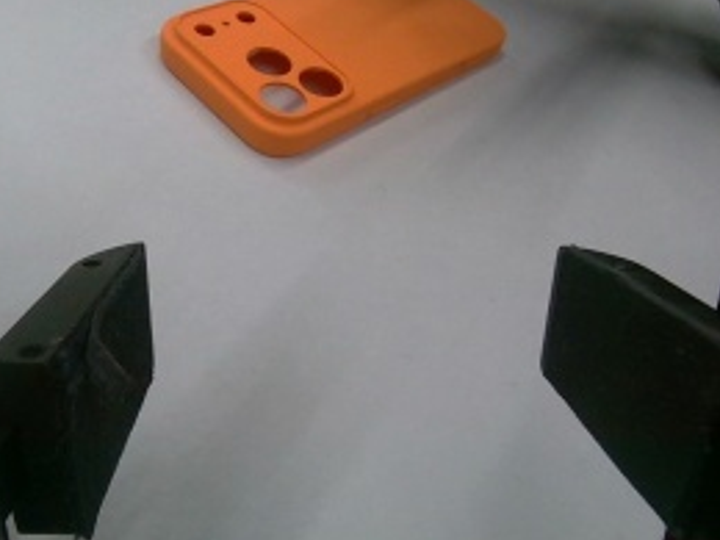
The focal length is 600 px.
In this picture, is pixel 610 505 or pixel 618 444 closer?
pixel 618 444

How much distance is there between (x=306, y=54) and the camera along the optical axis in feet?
0.75

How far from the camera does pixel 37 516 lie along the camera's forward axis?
2.78 inches

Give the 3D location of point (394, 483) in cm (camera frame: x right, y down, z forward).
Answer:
(0.8, 5.5, 15.5)

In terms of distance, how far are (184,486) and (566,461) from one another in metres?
0.11

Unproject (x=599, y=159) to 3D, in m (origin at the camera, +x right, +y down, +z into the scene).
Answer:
(0.101, -0.047, 0.269)

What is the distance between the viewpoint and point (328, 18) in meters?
0.25

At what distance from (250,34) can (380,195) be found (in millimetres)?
81

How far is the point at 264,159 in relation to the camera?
208 millimetres

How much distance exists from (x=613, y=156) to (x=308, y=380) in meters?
0.18

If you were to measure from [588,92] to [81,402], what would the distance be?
0.29 metres

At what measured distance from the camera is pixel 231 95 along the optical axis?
0.21m

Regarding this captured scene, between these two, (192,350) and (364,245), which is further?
(364,245)

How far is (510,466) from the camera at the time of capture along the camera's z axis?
0.555 ft

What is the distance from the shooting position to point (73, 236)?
166mm

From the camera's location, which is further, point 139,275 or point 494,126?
point 494,126

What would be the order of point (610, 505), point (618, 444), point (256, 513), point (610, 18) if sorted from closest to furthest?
point (618, 444) → point (256, 513) → point (610, 505) → point (610, 18)

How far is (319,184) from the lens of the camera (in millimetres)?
210

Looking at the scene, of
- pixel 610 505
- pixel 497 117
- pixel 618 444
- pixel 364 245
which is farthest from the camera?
pixel 497 117

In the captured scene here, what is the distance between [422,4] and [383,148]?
92 millimetres

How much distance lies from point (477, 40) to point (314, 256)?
0.15 meters

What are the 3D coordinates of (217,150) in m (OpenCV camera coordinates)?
(-0.049, -0.041, 0.204)

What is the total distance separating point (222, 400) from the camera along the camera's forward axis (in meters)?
0.15
